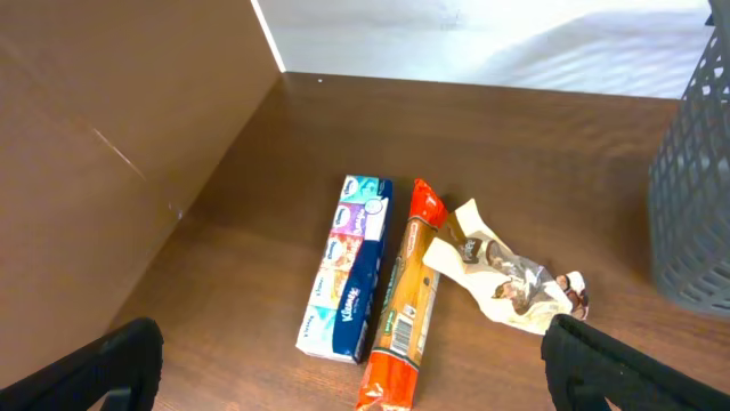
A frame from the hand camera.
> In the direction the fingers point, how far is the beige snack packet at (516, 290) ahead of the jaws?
Approx. 30 centimetres
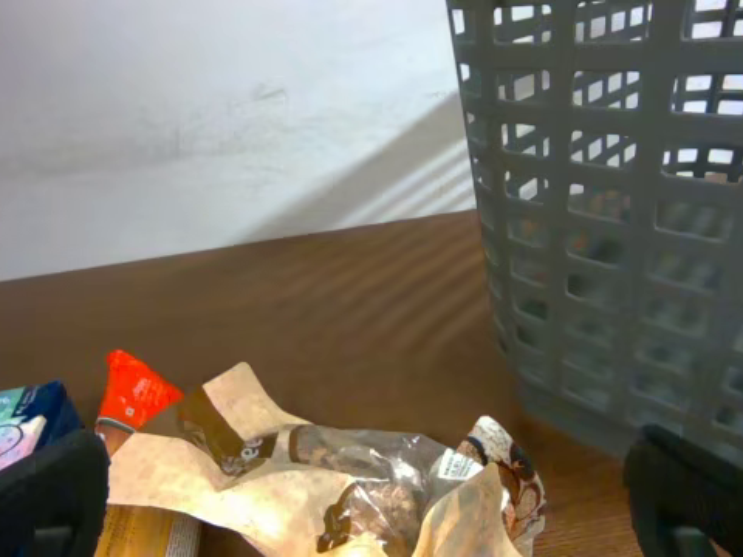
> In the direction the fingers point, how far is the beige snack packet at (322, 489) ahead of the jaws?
Approx. 9 centimetres
